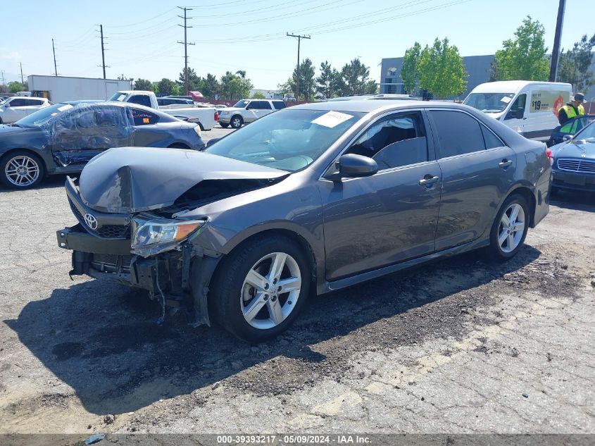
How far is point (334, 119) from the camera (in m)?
4.44
